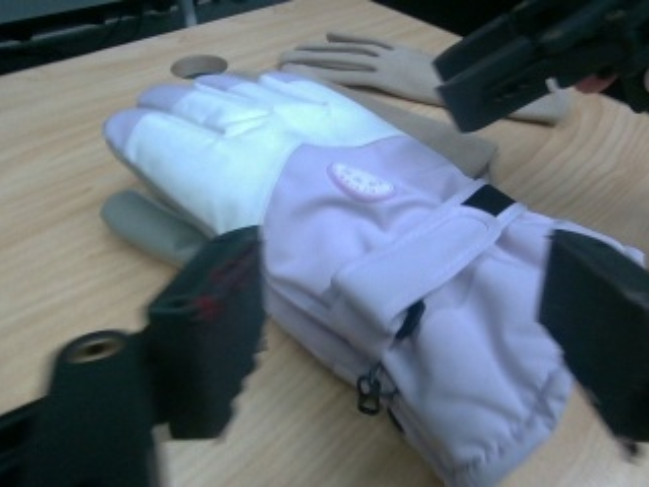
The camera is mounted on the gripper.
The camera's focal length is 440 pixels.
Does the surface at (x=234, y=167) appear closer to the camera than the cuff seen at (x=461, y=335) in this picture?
no
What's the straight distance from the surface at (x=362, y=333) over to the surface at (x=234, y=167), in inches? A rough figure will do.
about 3 in
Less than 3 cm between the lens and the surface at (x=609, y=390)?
no
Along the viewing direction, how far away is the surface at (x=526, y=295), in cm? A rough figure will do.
about 15 cm
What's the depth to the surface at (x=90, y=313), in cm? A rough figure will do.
about 23 cm
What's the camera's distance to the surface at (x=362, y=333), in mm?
about 152 mm
